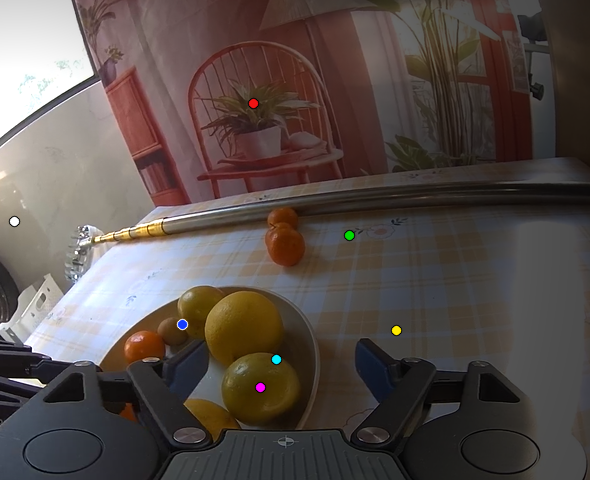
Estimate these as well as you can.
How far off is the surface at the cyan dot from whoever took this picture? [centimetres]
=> 17.2 centimetres
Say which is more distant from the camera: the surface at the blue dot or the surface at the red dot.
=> The surface at the red dot
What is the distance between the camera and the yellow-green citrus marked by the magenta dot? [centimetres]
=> 15.5 centimetres
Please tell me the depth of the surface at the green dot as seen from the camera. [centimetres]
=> 35.5 centimetres
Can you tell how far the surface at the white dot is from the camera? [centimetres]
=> 103.0 centimetres
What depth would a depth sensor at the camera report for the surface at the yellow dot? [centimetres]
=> 22.1 centimetres
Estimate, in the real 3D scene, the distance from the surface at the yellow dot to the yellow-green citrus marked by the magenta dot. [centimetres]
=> 11.6 centimetres
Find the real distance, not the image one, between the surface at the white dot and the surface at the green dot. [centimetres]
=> 152.9 centimetres
